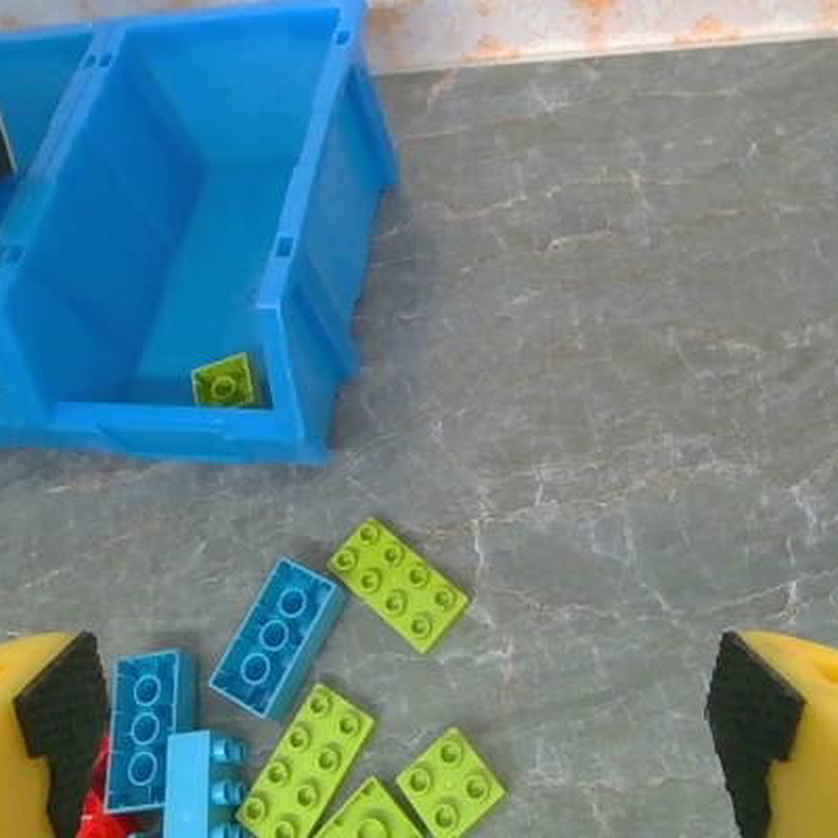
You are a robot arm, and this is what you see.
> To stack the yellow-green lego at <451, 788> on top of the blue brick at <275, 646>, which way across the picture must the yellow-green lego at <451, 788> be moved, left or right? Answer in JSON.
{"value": "left"}
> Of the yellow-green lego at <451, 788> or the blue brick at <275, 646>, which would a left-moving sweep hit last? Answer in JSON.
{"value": "the blue brick"}
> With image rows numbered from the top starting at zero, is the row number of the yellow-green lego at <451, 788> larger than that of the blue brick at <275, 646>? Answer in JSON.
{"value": "yes"}
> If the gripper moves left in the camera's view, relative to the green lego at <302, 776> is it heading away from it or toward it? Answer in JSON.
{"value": "toward it"}
